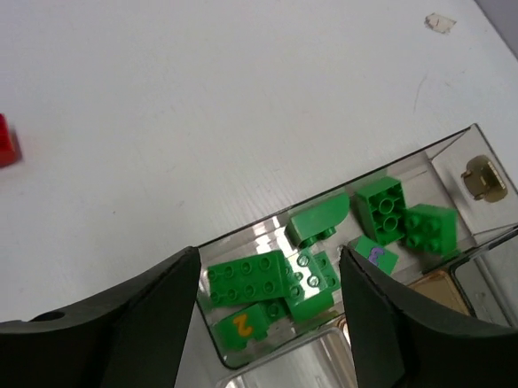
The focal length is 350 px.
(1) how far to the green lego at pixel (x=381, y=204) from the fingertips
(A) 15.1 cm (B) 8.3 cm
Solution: (A)
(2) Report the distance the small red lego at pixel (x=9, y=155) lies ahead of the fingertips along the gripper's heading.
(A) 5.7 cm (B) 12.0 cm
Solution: (B)
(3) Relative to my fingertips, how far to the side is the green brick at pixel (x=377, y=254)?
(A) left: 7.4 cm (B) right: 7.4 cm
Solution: (B)
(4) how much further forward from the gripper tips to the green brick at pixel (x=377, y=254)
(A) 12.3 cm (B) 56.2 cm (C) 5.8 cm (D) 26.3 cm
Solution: (C)
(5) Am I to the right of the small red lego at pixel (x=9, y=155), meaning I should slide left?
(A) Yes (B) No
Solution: (A)
